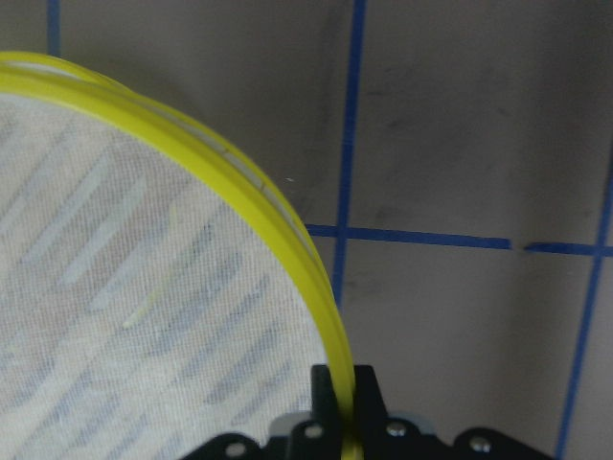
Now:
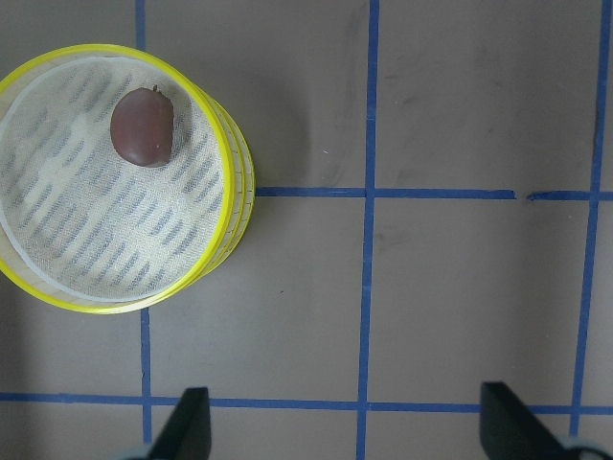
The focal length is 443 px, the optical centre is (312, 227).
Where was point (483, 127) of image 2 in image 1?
[481, 163]
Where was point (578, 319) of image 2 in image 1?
[567, 385]
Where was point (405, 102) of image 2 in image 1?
[391, 125]
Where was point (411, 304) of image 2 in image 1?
[381, 363]
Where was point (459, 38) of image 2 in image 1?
[462, 52]
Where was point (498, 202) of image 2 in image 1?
[491, 252]
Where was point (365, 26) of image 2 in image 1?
[348, 26]
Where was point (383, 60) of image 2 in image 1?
[368, 72]
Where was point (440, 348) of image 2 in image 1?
[410, 413]
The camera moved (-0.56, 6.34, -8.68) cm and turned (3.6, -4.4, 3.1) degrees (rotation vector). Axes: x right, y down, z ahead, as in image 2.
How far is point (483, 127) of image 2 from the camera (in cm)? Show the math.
In image 1: (481, 163)
Lens distortion: small
With the camera's turn undone = (481, 163) rotated by (-3.6, 4.4, -3.1) degrees = (517, 179)
Parallax in y = 179 - 127 = 52 px
Pixels from centre = 179 - 227 = -48 px
Depth = (focal length × move down - pixels from centre × move ahead) / parallax = (443 × 6.34 - (-48) × (-8.68)) / 52 = (2808.62 - 416.64) / 52 = 2391.98 / 52 = 46.0 cm
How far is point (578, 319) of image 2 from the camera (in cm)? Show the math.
In image 1: (567, 385)
Lens distortion: small
With the camera's turn undone = (567, 385) rotated by (-3.6, 4.4, -3.1) degrees = (631, 410)
Parallax in y = 410 - 319 = 91 px
Pixels from centre = 410 - 227 = 183 px
Depth = (focal length × move down - pixels from centre × move ahead) / parallax = (443 × 6.34 - 183 × (-8.68)) / 91 = (2808.62 - (-1588.44)) / 91 = 4397.06 / 91 = 48.3 cm
